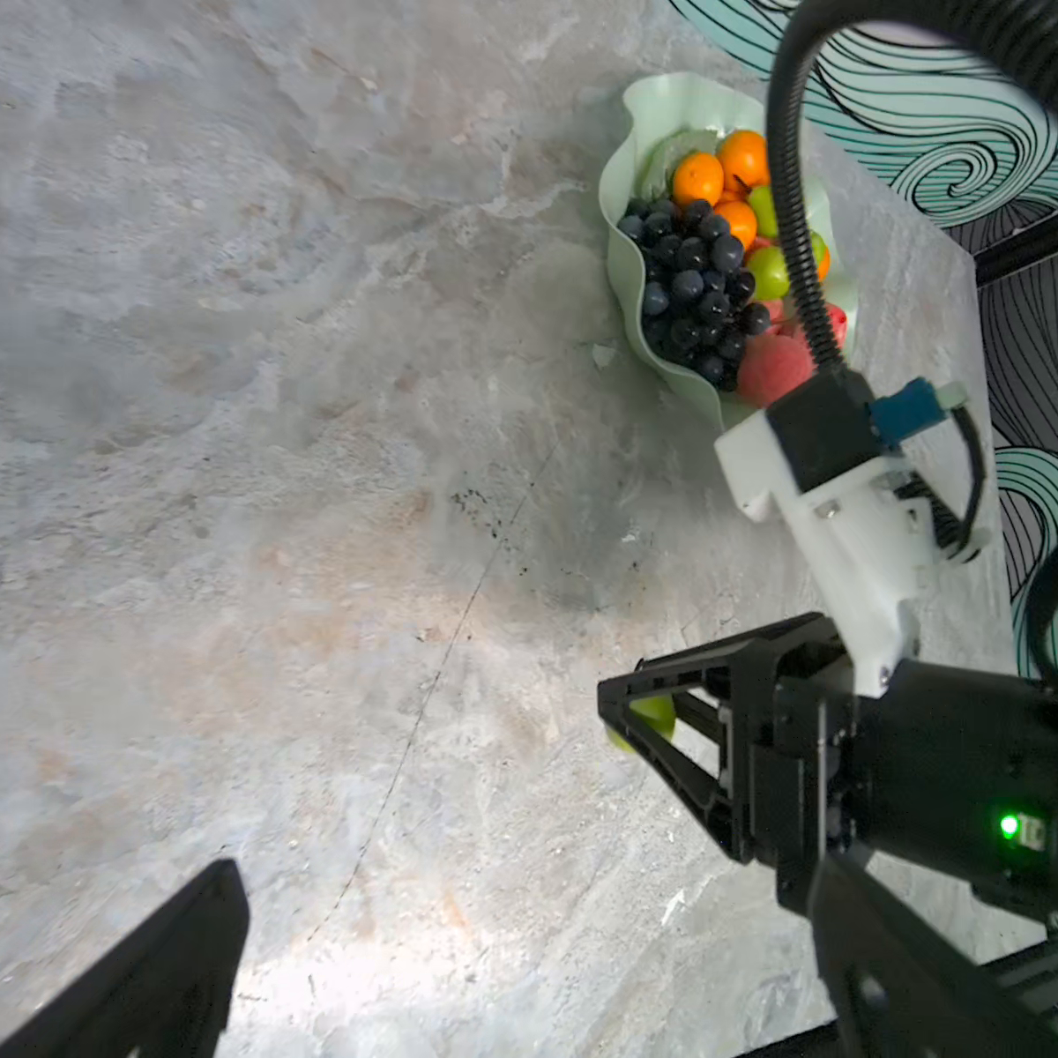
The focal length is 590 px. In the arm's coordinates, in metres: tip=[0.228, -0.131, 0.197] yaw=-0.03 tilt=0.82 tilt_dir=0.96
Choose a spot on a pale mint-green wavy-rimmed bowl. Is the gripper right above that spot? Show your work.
Pale mint-green wavy-rimmed bowl: at (670, 104)
Spot straight below the gripper: (297, 751)
Error right in the image ≈ 0.185 m
Error up in the image ≈ 0.352 m
Image right, in the arm's axes = (cos(yaw), sin(yaw)) = (cos(-0.03), sin(-0.03)) = (1.000, -0.030)
Image up, in the arm's axes = (-sin(yaw), cos(yaw)) = (0.030, 1.000)
Move = error right × image right + error up × image up = 0.185 × (1.000, -0.030) + 0.352 × (0.030, 1.000) = (0.196, 0.346) m
Goal = tip + move = (0.228, -0.131) + (0.196, 0.346) = (0.424, 0.215) m
Length of the move = √(0.196² + 0.346²) = 0.398 m
Lined up (within 0.02 m)? 0.398 ≥ 0.02, so no
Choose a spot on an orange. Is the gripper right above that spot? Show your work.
Orange: at (699, 182)
Spot straight below the gripper: (297, 751)
Error right in the image ≈ 0.209 m
Error up in the image ≈ 0.312 m
Image right, in the arm's axes = (cos(yaw), sin(yaw)) = (cos(-0.03), sin(-0.03)) = (1.000, -0.030)
Image up, in the arm's axes = (-sin(yaw), cos(yaw)) = (0.030, 1.000)
Move = error right × image right + error up × image up = 0.209 × (1.000, -0.030) + 0.312 × (0.030, 1.000) = (0.218, 0.306) m
Goal = tip + move = (0.228, -0.131) + (0.218, 0.306) = (0.446, 0.175) m
Length of the move = √(0.218² + 0.306²) = 0.376 m
Lined up (within 0.02 m)? 0.376 ≥ 0.02, so no
